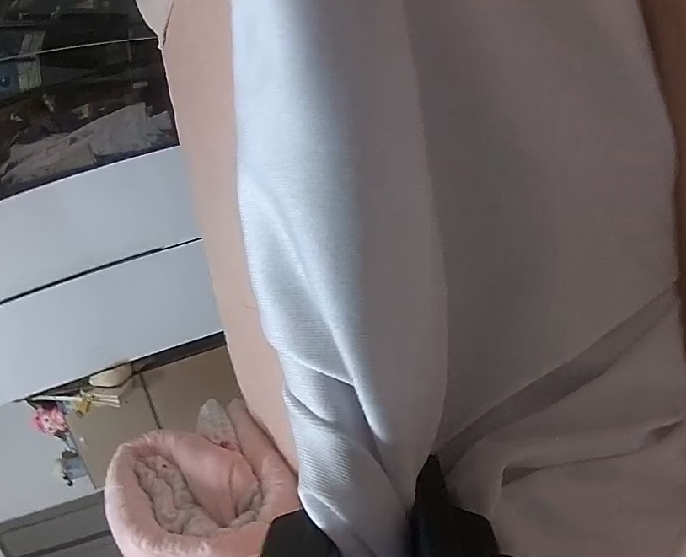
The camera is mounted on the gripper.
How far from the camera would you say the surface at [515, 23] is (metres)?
0.11 m
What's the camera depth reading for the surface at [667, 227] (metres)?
0.13 m
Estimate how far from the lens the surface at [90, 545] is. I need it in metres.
2.19 m
